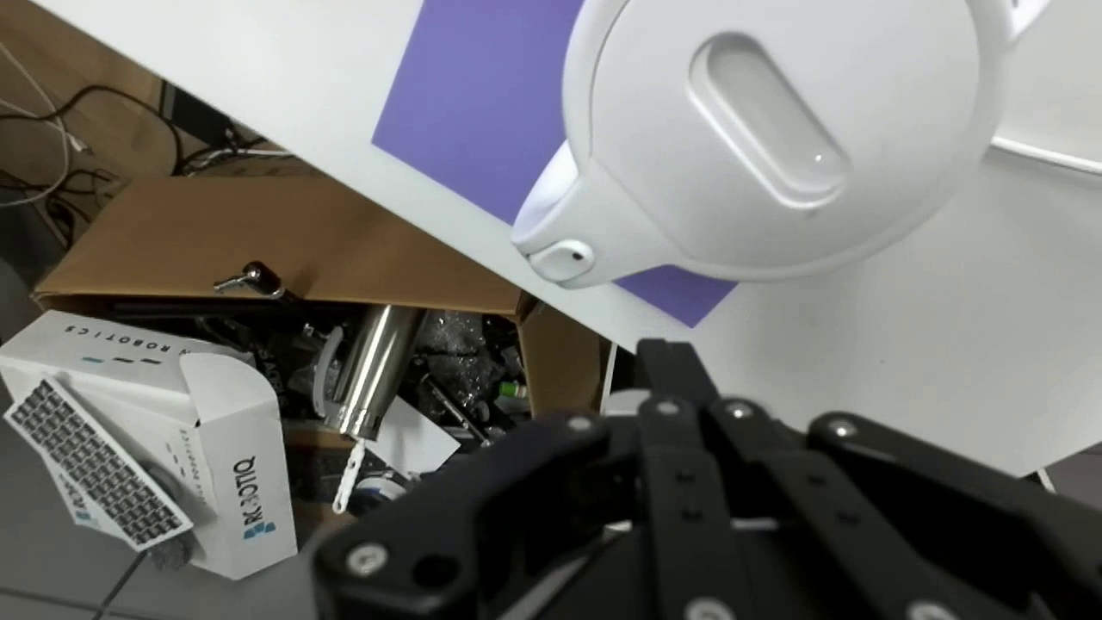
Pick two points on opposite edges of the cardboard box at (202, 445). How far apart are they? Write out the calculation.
Physical size ≈ 51.4 cm
Edge pixels: (56, 311), (294, 530)
Apparent size = √((294 − 56)² + (530 − 311)²) = 323 px
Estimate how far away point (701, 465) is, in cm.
10.1
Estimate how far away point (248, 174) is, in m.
1.23
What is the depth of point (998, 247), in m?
0.38
